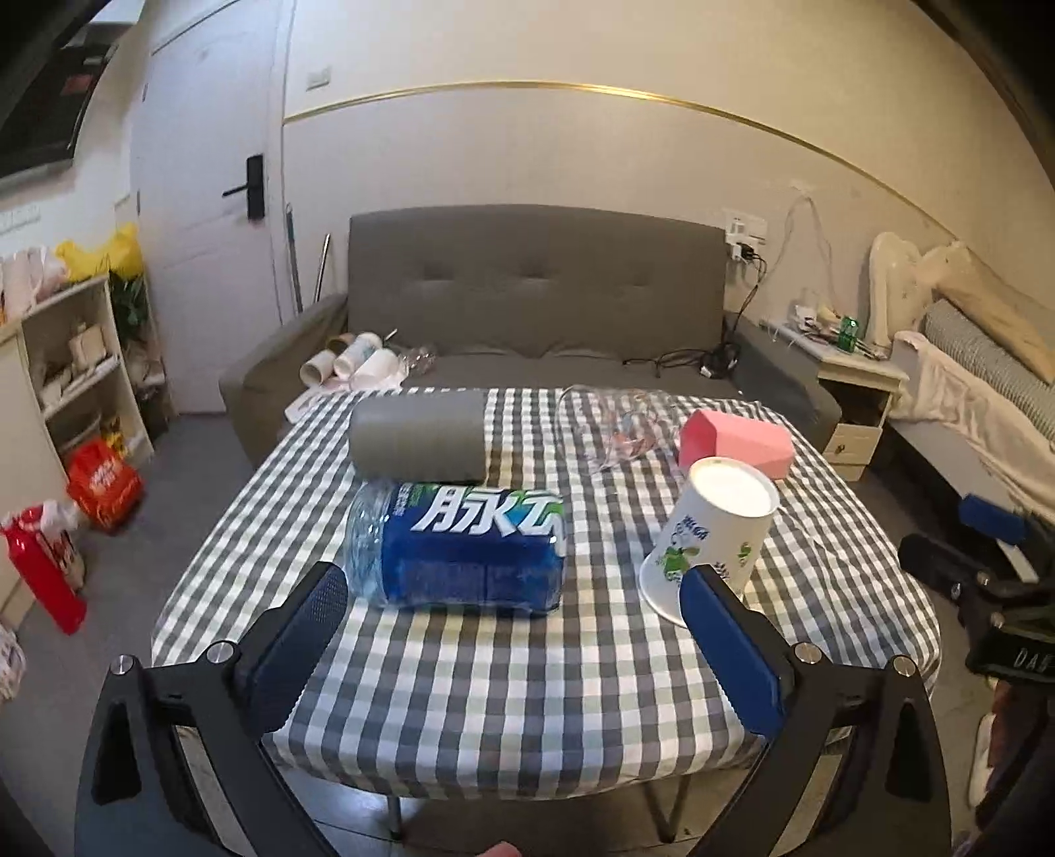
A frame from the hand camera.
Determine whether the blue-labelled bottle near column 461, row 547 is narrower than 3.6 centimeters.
No
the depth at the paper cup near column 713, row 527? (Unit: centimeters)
18 centimeters
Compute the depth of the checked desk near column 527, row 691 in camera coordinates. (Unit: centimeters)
18 centimeters
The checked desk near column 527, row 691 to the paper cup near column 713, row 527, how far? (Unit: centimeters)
12 centimeters
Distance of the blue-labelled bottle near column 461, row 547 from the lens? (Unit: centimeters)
18 centimeters
